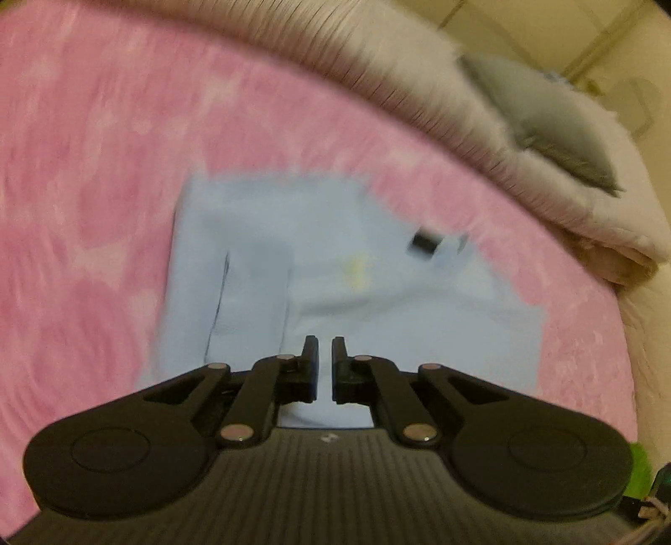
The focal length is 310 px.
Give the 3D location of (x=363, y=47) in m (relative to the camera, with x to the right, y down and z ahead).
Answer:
(0.054, -0.347, 0.400)

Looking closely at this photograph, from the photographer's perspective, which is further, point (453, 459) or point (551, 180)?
point (551, 180)

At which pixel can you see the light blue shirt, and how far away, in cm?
[336,268], 29.0 cm

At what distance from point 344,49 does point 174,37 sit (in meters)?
0.278

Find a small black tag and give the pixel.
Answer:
(426, 244)

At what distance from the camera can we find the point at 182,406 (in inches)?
2.59

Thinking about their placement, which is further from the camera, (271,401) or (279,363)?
(279,363)

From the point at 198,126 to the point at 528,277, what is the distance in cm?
55.5

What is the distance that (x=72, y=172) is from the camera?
0.711ft

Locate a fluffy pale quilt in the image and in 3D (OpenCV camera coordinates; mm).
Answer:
[440, 84], at (190, -316, 446)

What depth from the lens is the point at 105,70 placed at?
10.93 inches

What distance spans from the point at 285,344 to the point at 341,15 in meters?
0.517

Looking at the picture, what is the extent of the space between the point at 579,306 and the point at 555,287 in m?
0.137

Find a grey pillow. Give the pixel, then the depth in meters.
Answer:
[554, 122], 0.502 meters

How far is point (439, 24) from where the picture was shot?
1.339m

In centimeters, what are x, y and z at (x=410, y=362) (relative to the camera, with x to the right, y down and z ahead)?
(7.6, 8.6, 28.0)

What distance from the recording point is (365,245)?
326 millimetres

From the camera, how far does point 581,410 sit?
0.409m

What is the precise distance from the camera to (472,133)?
0.477m

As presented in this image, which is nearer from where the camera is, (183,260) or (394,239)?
(183,260)

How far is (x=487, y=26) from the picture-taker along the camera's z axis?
127.3cm
